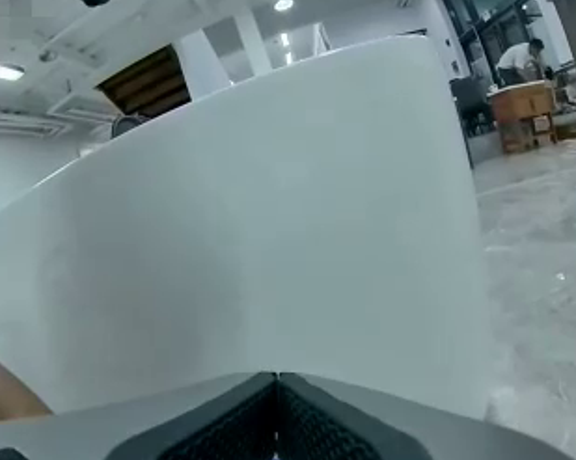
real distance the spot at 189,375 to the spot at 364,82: 0.45 m
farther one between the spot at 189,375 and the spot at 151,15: the spot at 151,15
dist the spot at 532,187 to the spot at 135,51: 4.39 m
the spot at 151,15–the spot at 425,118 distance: 3.97 m
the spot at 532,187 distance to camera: 1.47 m
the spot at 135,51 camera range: 3.06 m
